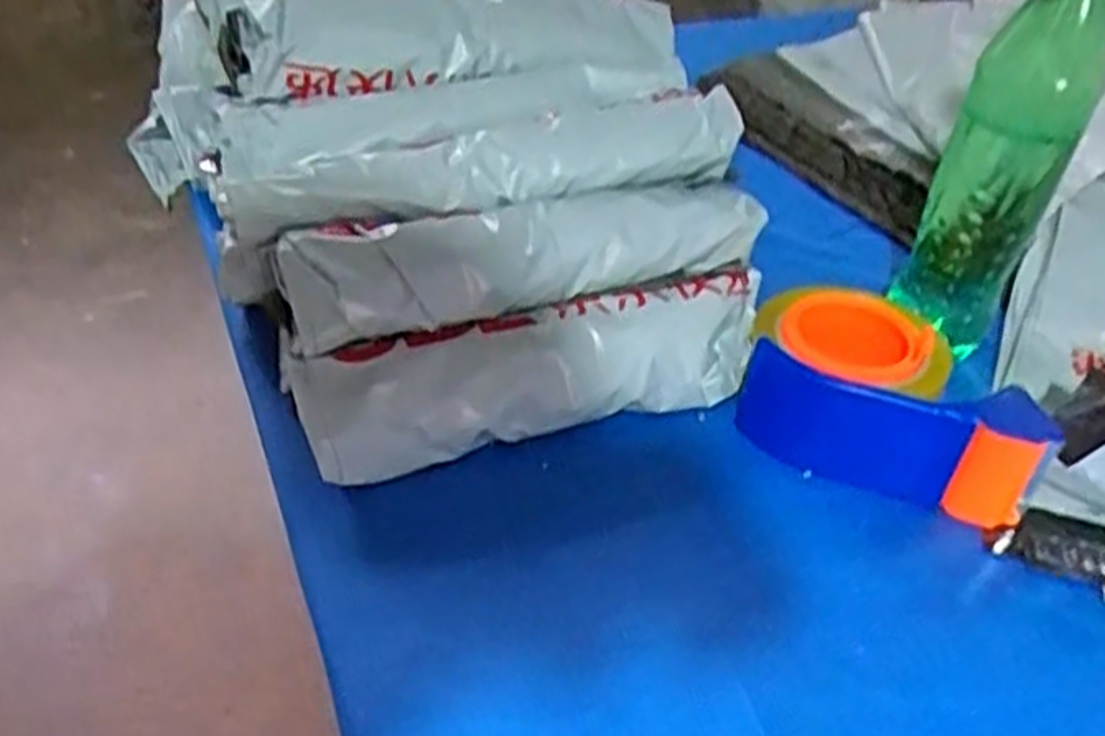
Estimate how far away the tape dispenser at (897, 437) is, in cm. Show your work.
Edges: (754, 340), (1059, 444)
True size ≈ 17.2 cm
Apparent size = √((1059 − 754)² + (444 − 340)²) = 322 px
Focal length ≈ 1010 px
Depth = focal length × true size / apparent size = 1010 × 17.2 / 322 = 54.0 cm
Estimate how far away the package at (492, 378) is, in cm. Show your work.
Edges: (281, 387), (753, 319)
True size ≈ 25.1 cm
Apparent size = √((753 − 281)² + (387 − 319)²) = 477 px
Depth = focal length × true size / apparent size = 1010 × 25.1 / 477 = 53.1 cm
